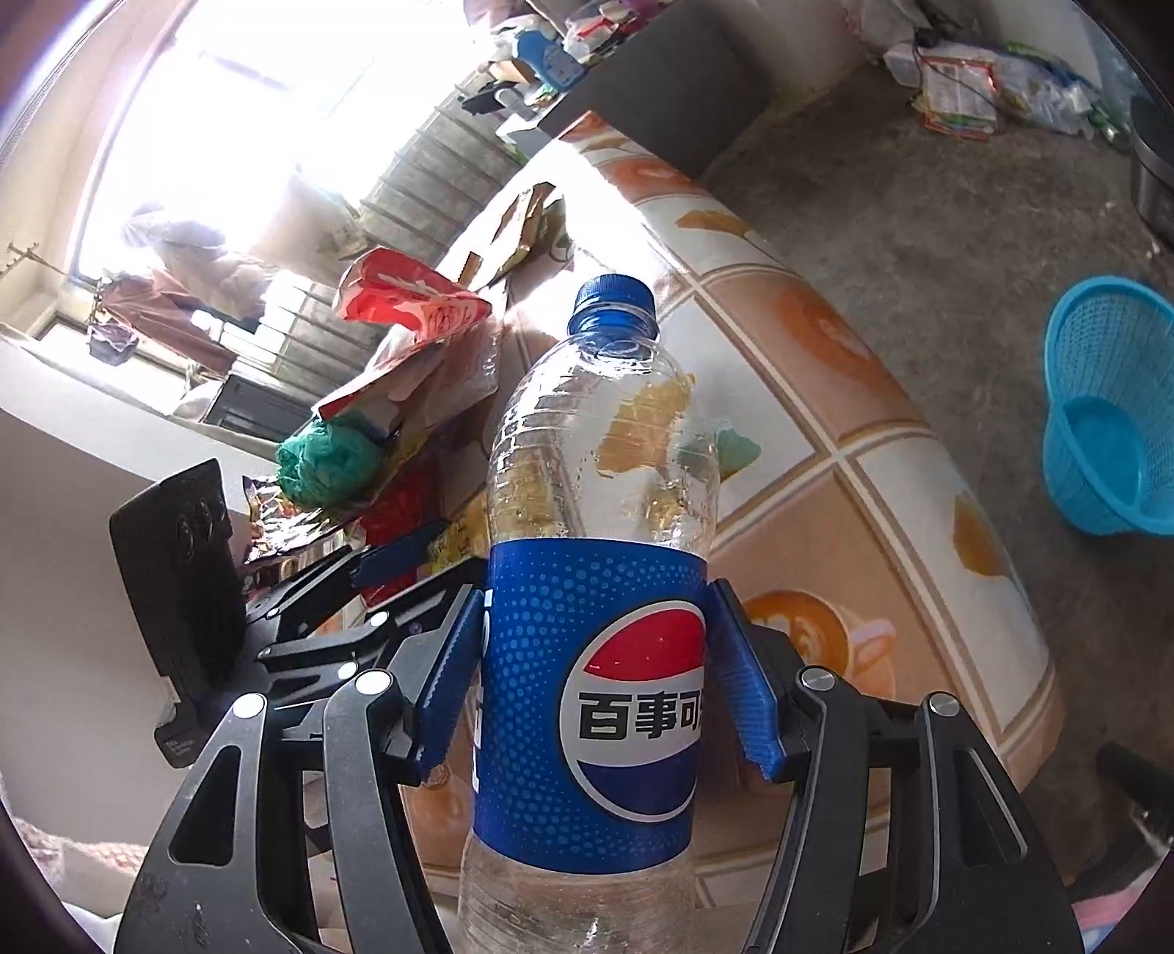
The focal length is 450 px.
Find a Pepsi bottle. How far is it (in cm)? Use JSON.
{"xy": [605, 459], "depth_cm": 11.3}
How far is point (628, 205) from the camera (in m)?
0.238
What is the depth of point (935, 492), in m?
0.106
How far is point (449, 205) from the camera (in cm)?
189.7
